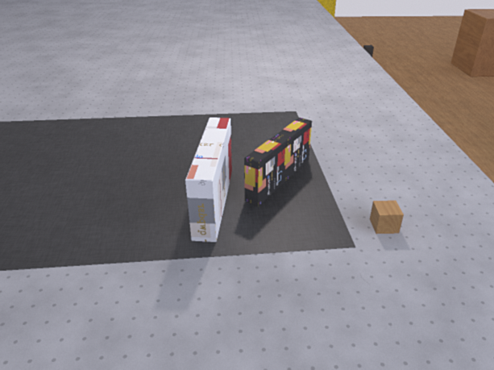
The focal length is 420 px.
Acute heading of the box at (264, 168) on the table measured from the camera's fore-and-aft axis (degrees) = 35
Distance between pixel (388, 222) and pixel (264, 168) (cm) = 13.0
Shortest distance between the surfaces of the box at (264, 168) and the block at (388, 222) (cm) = 10.4
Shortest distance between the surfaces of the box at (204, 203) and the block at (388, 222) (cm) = 14.7
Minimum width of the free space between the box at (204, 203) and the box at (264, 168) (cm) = 2.0
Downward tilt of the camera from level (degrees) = 34
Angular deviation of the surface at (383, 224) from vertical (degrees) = 0
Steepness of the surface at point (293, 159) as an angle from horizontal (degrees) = 90
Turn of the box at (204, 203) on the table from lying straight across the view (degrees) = 85
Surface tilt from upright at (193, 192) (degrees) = 0
